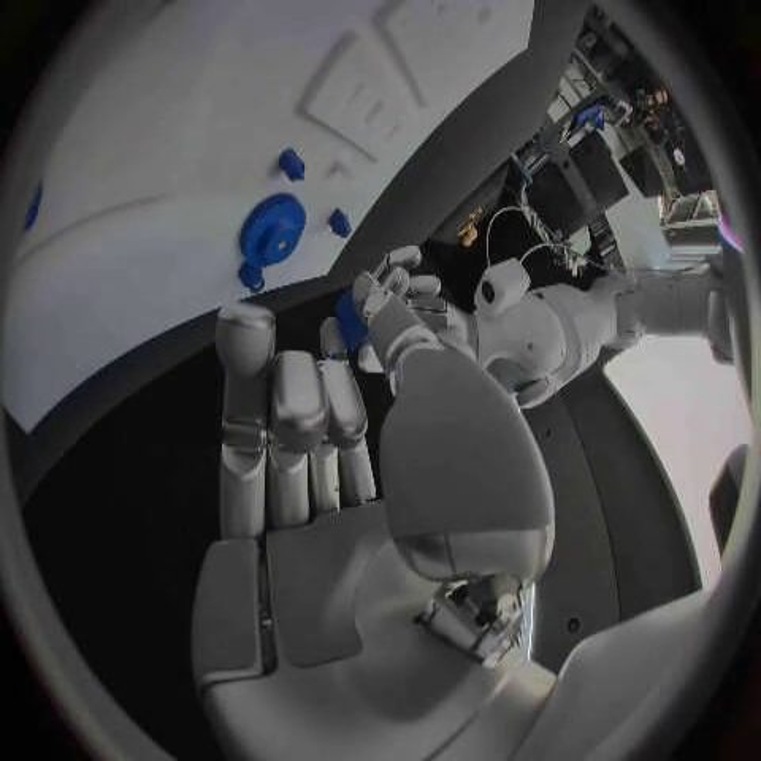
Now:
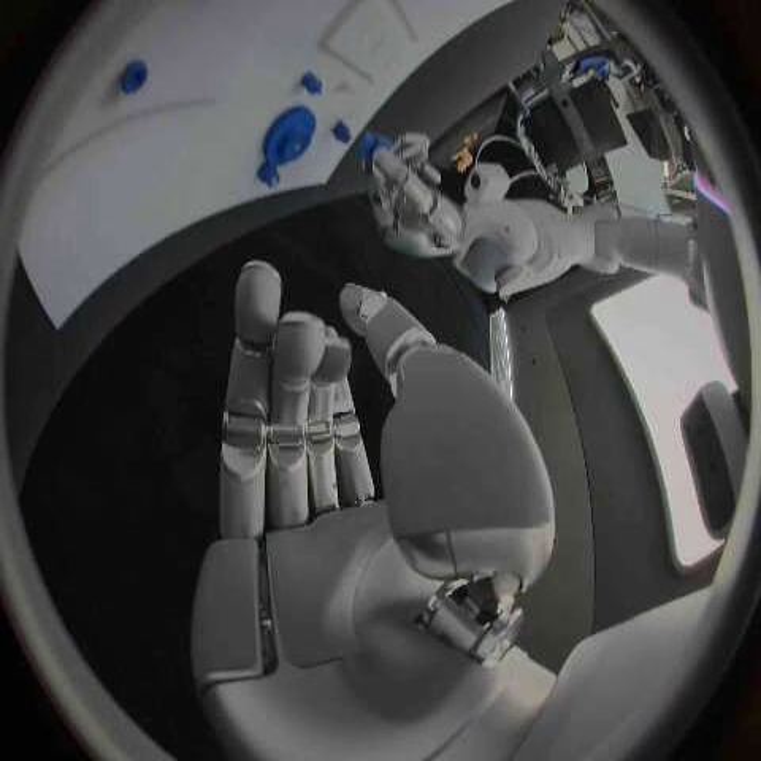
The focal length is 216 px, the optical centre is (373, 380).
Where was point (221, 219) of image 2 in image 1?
[201, 323]
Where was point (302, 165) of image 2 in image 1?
[291, 265]
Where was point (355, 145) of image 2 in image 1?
[356, 236]
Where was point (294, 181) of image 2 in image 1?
[283, 281]
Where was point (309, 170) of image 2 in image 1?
[302, 267]
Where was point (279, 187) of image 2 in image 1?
[266, 289]
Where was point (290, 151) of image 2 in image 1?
[274, 251]
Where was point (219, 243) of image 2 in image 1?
[204, 344]
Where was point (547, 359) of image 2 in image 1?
[562, 428]
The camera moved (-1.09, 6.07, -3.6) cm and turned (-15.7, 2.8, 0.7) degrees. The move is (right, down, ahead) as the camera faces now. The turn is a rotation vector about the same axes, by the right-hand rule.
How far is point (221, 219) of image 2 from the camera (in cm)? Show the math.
Same point in image 1: (201, 323)
Lens distortion: too large to triangulate
Depth by eye ≈ 19.2 cm
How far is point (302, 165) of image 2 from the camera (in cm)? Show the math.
Same point in image 1: (291, 265)
Lens distortion: too large to triangulate
Depth by eye ≈ 22.4 cm
